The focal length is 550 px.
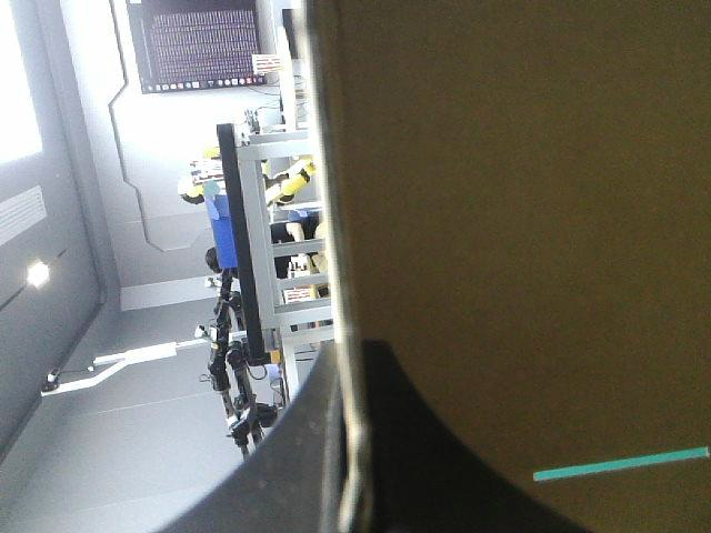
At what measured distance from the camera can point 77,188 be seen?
186.74 inches

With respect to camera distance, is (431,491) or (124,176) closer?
(431,491)

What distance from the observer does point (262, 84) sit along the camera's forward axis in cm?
496.8

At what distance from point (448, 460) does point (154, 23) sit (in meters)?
5.12

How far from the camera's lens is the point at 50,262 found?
171.23 inches

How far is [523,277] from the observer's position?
0.15 m

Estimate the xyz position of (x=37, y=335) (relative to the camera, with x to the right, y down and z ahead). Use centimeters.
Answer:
(-235.6, 72.8, 416.6)

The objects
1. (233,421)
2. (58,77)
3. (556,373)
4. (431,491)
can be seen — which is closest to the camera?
(431,491)

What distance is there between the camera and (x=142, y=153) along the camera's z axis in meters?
4.84

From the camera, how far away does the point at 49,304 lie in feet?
14.20

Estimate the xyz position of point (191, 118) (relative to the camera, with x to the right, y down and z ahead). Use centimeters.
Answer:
(-141.2, -107.2, 488.1)

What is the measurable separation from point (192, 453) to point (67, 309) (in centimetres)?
173.6

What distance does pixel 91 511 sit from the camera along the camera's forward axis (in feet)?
11.02

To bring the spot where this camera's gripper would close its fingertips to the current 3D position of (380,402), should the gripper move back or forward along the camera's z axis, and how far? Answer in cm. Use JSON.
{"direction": "back", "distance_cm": 3.0}

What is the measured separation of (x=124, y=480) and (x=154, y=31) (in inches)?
135.38

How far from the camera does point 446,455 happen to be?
75 millimetres

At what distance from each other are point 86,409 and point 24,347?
0.65 meters

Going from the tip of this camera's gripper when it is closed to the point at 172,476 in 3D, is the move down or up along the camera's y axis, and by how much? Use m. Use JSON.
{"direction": "down", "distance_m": 1.520}

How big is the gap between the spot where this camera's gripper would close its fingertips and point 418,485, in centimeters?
5.3

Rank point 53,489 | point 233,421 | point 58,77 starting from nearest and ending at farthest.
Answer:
1. point 233,421
2. point 53,489
3. point 58,77

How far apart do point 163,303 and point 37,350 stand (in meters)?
1.28

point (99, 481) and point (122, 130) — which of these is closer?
point (99, 481)

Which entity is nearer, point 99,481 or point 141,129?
point 99,481

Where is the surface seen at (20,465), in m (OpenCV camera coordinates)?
(-2.183, 1.501, 3.663)

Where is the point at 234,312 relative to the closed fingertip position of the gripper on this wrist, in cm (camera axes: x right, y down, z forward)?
(-53.7, 30.8, 241.3)

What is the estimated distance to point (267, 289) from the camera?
2101 mm

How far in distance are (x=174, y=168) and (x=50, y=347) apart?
1.78 m
